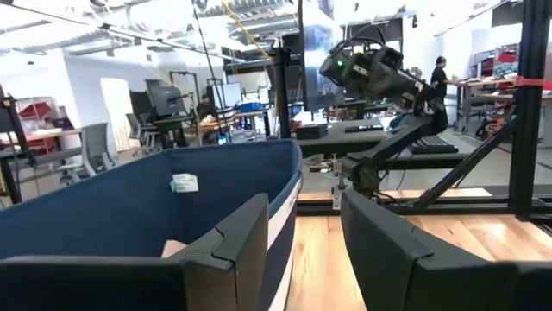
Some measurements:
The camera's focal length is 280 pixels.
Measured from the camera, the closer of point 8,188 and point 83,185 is point 83,185.
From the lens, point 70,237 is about 13.0 inches away.
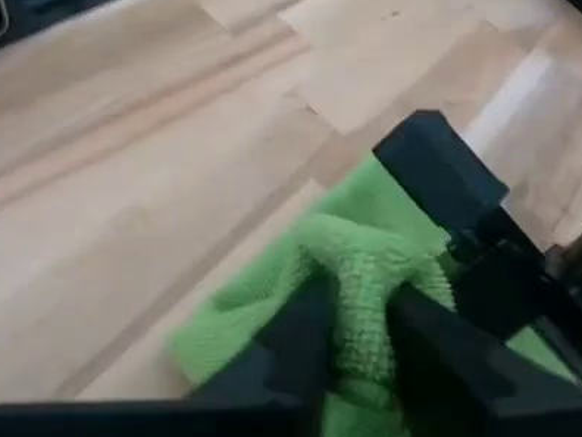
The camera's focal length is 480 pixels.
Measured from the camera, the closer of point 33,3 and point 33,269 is point 33,269.
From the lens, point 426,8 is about 12.8 inches away.
